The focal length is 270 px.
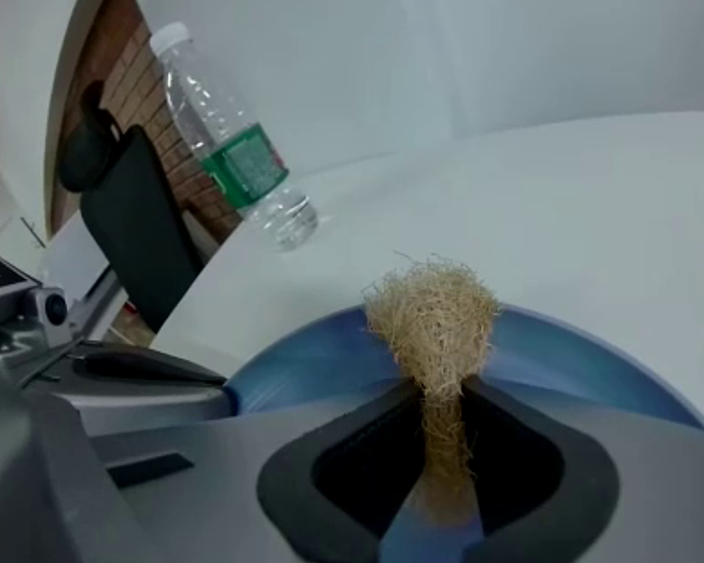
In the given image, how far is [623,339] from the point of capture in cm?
8.3

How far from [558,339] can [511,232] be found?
0.307ft

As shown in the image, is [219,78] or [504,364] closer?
[504,364]

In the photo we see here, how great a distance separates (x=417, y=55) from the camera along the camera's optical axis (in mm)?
233

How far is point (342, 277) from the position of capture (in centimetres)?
21.9

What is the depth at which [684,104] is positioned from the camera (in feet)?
0.40

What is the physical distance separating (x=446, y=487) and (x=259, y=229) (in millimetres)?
264

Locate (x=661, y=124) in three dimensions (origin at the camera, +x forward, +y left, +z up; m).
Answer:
(0.121, -0.281, 0.145)

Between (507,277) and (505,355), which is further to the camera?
(507,277)

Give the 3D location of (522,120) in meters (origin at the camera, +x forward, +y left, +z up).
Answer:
(0.235, -0.184, 0.184)

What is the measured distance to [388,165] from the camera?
1.031ft

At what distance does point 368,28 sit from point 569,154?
253mm

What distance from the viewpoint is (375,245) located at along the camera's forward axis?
22.4 cm

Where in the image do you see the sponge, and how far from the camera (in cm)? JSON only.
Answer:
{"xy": [431, 315], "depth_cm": 9.7}

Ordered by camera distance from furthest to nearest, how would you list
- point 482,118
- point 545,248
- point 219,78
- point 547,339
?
point 482,118
point 219,78
point 545,248
point 547,339

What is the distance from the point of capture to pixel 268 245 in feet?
1.08

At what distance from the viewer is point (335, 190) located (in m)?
0.34

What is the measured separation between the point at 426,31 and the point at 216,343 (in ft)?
1.21
